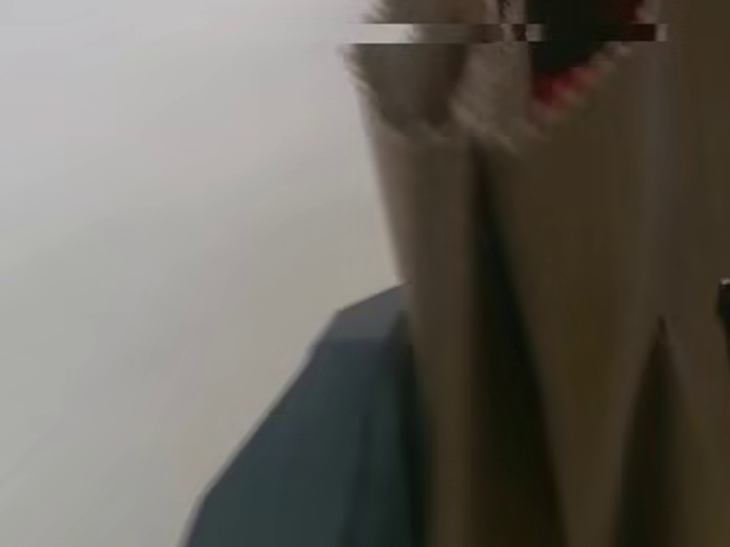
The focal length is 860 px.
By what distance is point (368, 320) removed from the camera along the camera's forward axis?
0.255 ft

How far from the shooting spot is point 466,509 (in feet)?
0.27

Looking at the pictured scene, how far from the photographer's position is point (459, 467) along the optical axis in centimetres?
8.1

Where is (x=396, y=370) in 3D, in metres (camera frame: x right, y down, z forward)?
(0.003, 0.008, 0.072)

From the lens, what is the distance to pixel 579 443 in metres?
0.09

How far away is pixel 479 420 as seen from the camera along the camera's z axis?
0.08 m

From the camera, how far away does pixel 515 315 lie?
0.08 metres

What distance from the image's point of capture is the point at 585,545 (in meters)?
0.09

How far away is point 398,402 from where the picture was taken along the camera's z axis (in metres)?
0.07

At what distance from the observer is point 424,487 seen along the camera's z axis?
7.9cm
